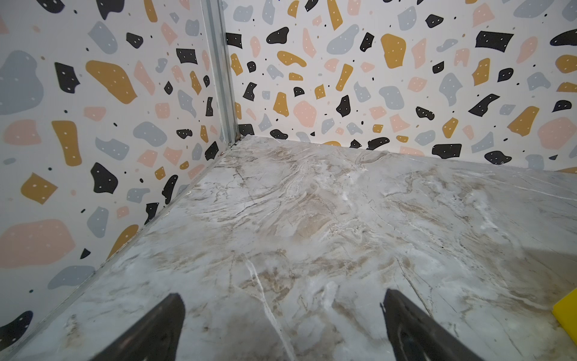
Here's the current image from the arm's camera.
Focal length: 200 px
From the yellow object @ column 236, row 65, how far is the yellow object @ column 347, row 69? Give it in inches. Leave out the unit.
9.9

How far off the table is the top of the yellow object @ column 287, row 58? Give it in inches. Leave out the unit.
6.3

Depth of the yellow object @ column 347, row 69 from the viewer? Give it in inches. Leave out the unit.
16.7

